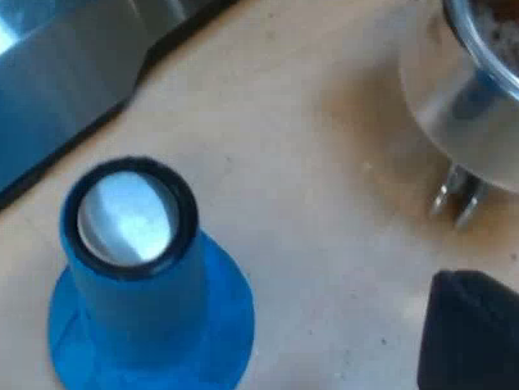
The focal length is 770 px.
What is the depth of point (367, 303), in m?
0.197
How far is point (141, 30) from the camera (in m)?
0.200
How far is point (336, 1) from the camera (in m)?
0.244
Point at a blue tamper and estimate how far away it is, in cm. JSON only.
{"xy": [150, 334], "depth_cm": 15.4}
